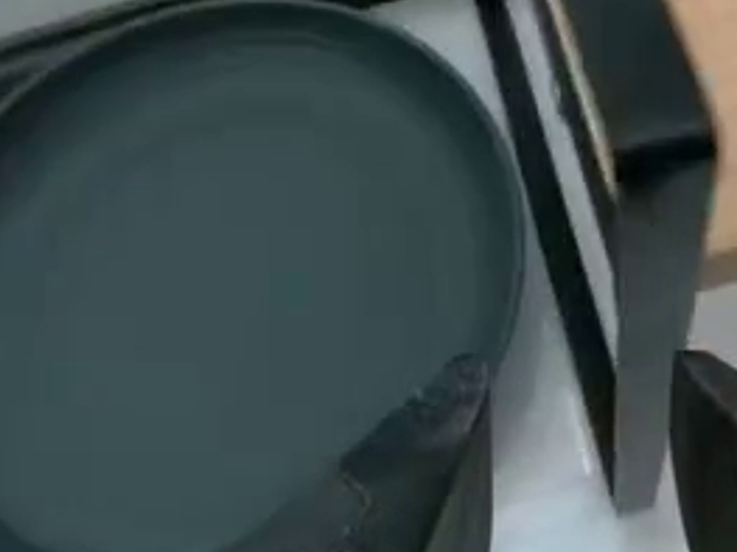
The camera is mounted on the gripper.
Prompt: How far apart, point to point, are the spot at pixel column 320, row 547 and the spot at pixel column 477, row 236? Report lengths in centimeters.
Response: The real-world distance between the spot at pixel column 320, row 547 and the spot at pixel column 477, row 236 is approximately 22.8 cm.

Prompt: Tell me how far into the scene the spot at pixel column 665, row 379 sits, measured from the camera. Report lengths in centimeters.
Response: The spot at pixel column 665, row 379 lies at roughly 14.1 cm from the camera.

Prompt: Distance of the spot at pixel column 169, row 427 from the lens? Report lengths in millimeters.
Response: The distance between the lens and the spot at pixel column 169, row 427 is 282 mm.

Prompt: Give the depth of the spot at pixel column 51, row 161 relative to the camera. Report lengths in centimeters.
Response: Seen from the camera, the spot at pixel column 51, row 161 lies at a depth of 33.8 cm.

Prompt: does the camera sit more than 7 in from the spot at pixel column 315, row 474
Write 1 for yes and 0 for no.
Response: 1

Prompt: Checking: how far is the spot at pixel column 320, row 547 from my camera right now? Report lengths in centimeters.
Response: From where the picture was taken, the spot at pixel column 320, row 547 is about 6.4 cm away.

